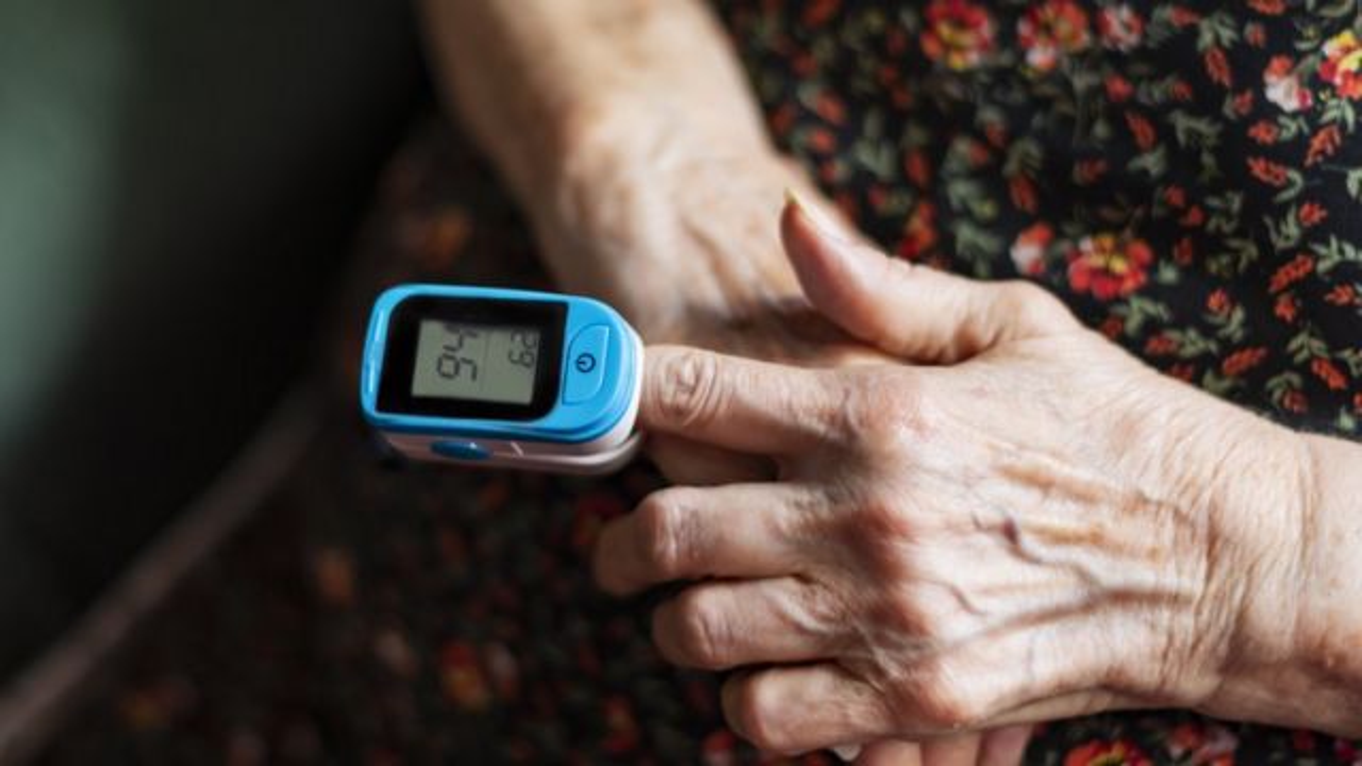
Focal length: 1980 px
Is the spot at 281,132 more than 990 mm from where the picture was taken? Nope
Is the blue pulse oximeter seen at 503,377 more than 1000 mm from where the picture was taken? Nope
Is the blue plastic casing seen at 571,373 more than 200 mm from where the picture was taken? Yep
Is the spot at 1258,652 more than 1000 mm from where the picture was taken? Nope
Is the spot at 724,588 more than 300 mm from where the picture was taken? Yep
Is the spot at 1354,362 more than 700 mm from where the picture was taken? Nope
